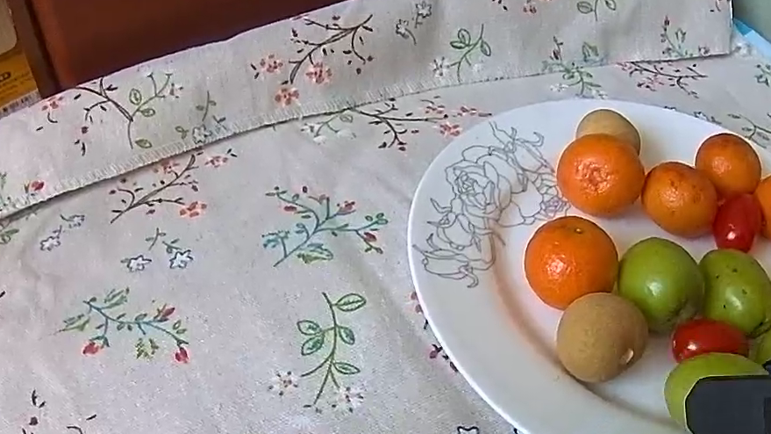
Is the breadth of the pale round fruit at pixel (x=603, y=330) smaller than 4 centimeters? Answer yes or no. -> Yes.
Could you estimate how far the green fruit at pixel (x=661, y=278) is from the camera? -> 20.3 centimeters.
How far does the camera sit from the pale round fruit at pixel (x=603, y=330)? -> 18.9 centimeters.
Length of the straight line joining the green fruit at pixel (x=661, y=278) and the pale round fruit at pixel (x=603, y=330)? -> 3.3 centimeters.
